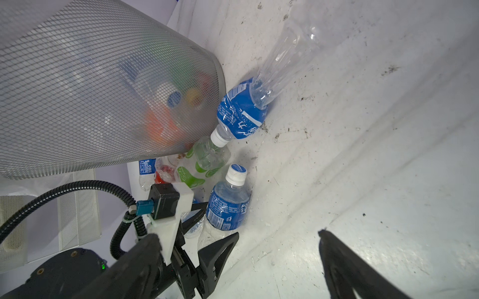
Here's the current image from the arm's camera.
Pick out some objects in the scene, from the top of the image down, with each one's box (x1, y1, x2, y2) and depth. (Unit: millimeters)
metal mesh basket: [0, 0, 225, 179], 176 mm
plastic bottle: [211, 1, 329, 145], 223 mm
plastic bottle: [174, 136, 231, 189], 287 mm
plastic bottle: [139, 158, 156, 191], 487 mm
plastic bottle: [198, 164, 249, 250], 256 mm

